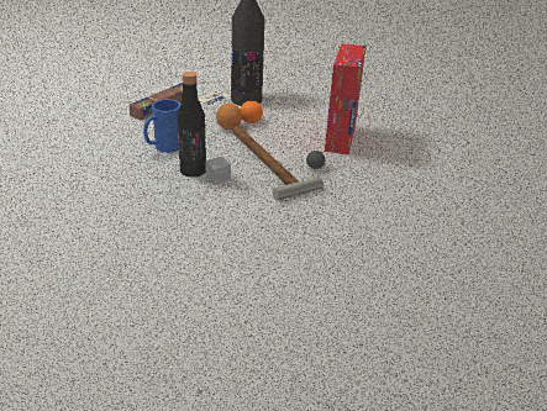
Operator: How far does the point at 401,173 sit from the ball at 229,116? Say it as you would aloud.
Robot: forty-four centimetres
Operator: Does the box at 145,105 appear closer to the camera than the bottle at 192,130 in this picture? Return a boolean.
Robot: false
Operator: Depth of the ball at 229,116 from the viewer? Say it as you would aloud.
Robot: one hundred forty-one centimetres
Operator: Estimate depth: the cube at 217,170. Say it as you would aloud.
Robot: one hundred twenty-two centimetres
